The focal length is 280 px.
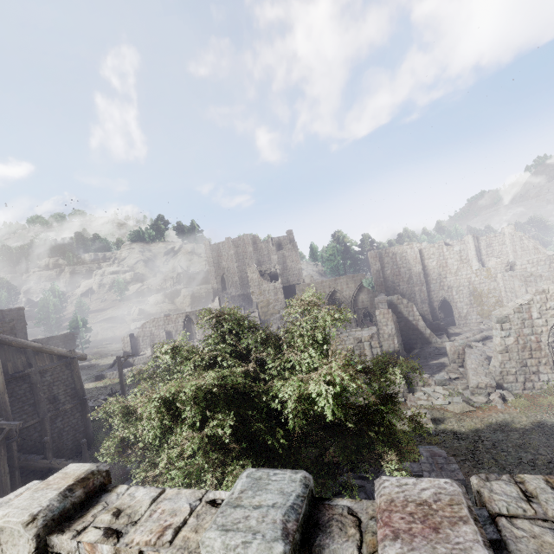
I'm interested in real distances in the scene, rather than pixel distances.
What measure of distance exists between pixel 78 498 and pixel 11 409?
754 inches

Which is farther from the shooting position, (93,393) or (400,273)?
(400,273)

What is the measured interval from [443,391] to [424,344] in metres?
10.7

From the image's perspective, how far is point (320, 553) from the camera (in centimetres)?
182

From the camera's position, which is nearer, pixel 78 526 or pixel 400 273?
pixel 78 526

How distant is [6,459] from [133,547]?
16.1 meters

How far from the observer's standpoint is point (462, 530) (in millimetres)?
1619

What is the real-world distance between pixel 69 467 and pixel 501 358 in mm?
22412

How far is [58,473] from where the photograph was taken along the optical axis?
308 cm

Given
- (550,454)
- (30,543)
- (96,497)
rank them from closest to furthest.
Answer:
(30,543) < (96,497) < (550,454)

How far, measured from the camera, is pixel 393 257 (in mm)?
38344

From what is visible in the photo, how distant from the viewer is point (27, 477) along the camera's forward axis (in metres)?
15.6

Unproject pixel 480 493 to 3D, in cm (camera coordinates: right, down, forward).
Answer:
(150, 160, 204)

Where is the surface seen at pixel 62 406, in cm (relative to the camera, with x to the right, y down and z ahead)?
(-1373, 829, 1775)

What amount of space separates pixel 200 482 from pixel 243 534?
25.7 feet

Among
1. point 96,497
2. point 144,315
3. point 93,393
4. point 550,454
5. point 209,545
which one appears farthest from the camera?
point 144,315

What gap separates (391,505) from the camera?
1879mm

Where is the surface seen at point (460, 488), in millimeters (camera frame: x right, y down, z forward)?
(1288, 1489, 1949)

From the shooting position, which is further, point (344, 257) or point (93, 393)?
point (344, 257)

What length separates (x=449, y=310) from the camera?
43.9 metres

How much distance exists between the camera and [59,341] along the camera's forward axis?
3994 centimetres

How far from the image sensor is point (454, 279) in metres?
35.8

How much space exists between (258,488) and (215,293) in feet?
200
